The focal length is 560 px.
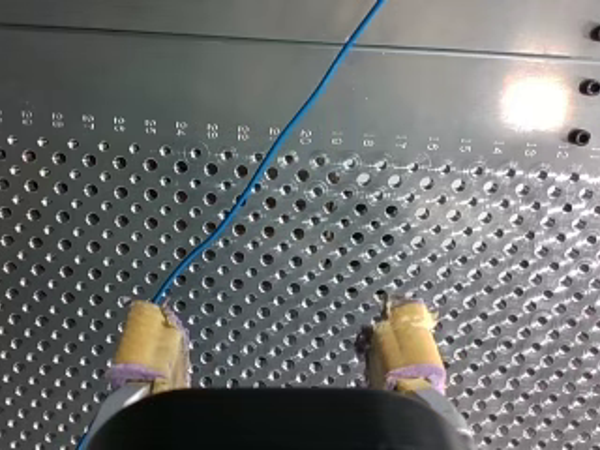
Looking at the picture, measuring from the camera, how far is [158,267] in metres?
0.387

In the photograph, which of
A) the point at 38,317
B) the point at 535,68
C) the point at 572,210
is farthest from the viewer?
the point at 38,317

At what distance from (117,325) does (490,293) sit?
263mm

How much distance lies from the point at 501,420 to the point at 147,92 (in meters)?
0.339

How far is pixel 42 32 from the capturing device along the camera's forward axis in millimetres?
344

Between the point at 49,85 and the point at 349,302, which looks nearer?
the point at 49,85

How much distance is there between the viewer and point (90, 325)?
1.316 ft

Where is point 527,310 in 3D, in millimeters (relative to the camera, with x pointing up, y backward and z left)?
(-59, -395, -156)

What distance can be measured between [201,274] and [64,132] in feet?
0.424

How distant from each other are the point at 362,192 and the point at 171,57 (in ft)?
0.482

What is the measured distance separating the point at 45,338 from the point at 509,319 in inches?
13.02

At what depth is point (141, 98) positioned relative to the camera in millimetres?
354

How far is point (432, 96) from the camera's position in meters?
0.353

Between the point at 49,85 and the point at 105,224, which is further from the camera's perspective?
the point at 105,224

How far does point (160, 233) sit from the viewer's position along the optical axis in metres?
0.380

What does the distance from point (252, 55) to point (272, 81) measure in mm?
20

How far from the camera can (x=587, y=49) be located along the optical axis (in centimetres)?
34.5

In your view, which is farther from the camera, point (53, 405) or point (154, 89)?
point (53, 405)

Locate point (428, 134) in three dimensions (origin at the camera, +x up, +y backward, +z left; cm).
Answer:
(5.7, -36.0, -8.0)

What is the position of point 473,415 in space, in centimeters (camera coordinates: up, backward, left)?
(-14.0, -41.9, -12.7)

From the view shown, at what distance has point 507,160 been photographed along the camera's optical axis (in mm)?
364

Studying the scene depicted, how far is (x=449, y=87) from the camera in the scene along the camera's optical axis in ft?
1.153

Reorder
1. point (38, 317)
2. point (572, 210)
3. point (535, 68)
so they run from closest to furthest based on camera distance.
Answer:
point (535, 68) → point (572, 210) → point (38, 317)
